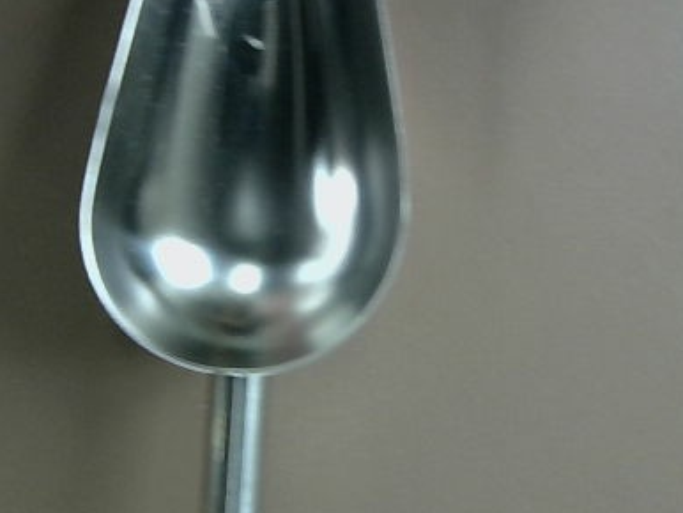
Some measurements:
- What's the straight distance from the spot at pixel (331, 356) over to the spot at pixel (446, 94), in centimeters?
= 10
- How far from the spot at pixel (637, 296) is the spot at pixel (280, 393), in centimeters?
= 14
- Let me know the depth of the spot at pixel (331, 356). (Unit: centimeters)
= 31
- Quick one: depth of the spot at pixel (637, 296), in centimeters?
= 31
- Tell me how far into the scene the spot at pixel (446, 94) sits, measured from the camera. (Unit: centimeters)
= 29
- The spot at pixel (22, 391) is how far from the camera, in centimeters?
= 30
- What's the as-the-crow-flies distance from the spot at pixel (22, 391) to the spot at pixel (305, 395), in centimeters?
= 10
